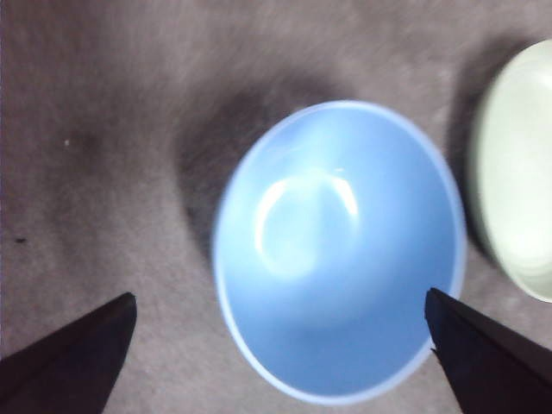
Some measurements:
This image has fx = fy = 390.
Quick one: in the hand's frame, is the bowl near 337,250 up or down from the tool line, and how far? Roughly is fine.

You'd move 4 centimetres down.

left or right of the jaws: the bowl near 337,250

Confirmed: right.

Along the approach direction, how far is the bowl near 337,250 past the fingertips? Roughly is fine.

About 11 centimetres, forward only.

